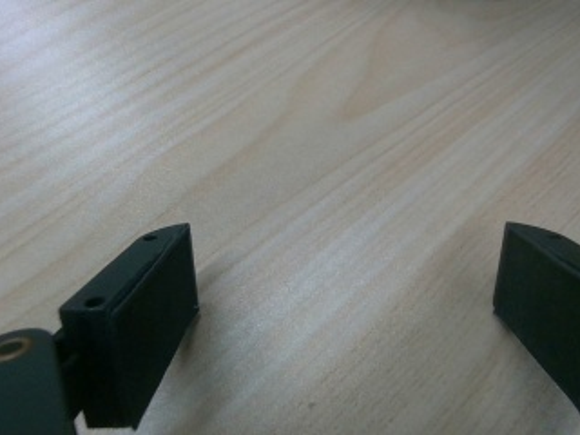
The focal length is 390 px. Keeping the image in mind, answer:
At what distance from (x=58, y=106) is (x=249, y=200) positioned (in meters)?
0.082

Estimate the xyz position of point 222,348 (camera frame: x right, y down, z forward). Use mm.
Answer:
(-17, 34, 102)

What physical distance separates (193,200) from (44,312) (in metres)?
0.050

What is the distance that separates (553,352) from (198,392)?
7.9 centimetres

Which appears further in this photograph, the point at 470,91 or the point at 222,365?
the point at 470,91

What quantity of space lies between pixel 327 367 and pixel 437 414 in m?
0.028

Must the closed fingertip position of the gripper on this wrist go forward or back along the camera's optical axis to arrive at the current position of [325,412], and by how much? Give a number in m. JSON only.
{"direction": "back", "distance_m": 0.019}

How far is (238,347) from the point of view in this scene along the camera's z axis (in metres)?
0.102

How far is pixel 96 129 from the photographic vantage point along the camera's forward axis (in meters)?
0.140

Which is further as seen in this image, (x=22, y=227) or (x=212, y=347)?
(x=22, y=227)

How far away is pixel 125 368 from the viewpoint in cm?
6.5

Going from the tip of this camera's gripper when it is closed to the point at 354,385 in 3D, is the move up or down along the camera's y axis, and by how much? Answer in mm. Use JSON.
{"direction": "down", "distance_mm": 34}

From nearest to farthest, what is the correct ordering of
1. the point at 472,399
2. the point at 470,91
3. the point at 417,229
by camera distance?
1. the point at 472,399
2. the point at 417,229
3. the point at 470,91

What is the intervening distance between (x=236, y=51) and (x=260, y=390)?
0.124 metres

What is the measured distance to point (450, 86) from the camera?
0.142m

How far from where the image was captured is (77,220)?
0.123 m

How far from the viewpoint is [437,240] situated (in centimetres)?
11.3

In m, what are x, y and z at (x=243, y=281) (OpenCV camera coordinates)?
(-0.013, 0.018, 0.111)

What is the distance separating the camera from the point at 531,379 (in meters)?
0.094

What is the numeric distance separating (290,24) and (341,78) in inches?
1.47

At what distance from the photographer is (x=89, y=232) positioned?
0.121 meters

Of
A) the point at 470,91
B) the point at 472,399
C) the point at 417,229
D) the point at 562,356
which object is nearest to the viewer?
the point at 562,356

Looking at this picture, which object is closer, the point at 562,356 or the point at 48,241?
the point at 562,356

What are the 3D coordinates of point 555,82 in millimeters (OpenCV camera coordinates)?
(100, -51, 141)

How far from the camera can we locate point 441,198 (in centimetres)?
12.0

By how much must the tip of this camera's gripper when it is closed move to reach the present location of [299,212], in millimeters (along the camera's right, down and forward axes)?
(-14, -9, 8)

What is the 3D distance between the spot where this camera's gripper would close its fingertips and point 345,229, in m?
0.006
